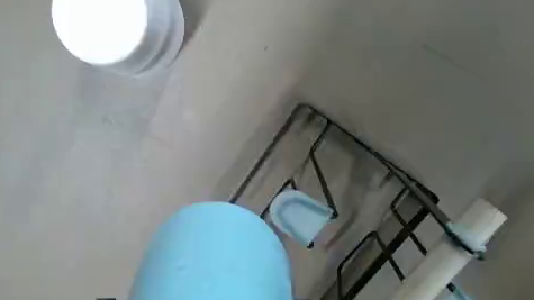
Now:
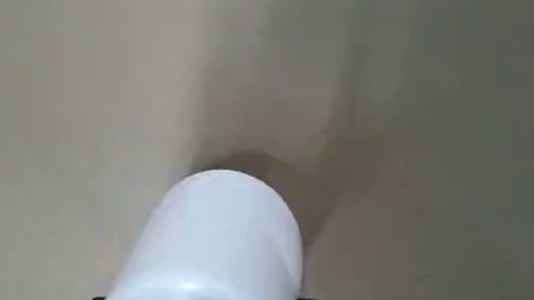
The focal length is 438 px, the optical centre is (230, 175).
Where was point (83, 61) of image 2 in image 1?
out of view
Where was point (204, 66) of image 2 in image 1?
out of view
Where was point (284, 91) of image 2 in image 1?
out of view
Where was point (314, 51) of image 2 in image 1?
out of view
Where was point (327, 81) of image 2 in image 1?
out of view
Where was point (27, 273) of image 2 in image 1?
out of view
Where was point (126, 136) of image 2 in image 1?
out of view
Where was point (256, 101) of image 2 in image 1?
out of view
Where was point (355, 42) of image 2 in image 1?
out of view
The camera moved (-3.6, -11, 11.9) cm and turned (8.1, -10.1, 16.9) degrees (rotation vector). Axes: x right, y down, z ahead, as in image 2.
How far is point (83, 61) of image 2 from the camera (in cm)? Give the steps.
In image 1: out of view, so can't triangulate
Estimated depth ≈ 22.8 cm
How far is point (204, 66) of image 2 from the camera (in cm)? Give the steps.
In image 1: out of view, so can't triangulate
Estimated depth ≈ 21.8 cm
